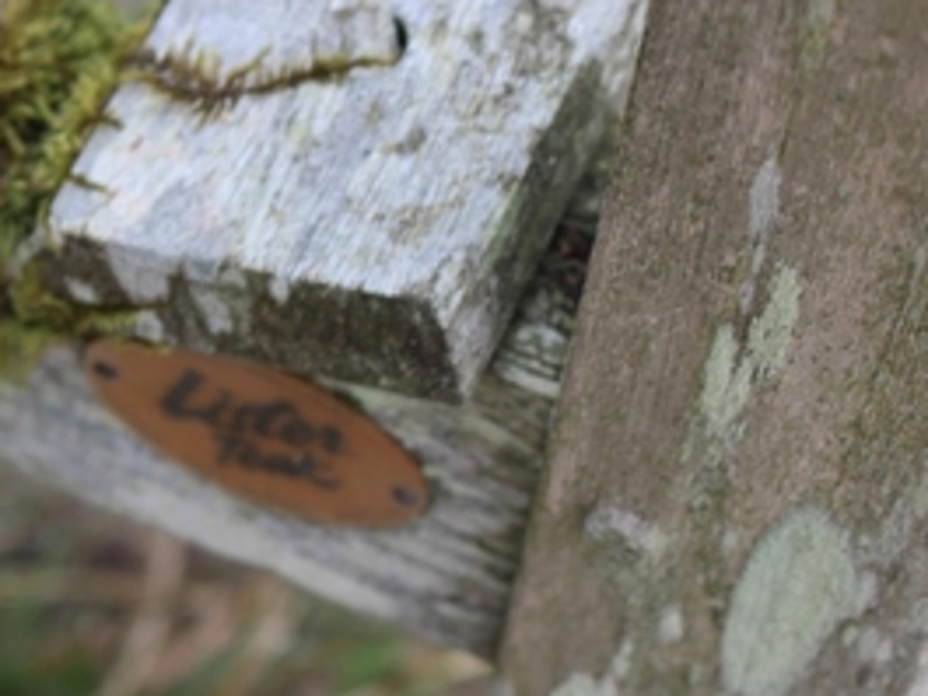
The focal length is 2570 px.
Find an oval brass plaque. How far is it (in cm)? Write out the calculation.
Position in the image: (260, 435)
Opposite edges: (85, 358), (425, 505)
Span in the image = √((425 − 85)² + (505 − 358)²) = 370 px
True span ≈ 5.8 cm
Distance = focal length × true span / span in the image = 2570 × 5.8 / 370 = 40.3 cm
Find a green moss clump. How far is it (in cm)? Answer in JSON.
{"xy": [33, 134], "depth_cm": 37.6}
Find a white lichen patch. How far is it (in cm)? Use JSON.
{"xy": [789, 606], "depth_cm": 36.7}
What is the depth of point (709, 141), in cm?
31.9
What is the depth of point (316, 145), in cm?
35.1
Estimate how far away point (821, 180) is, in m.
0.316
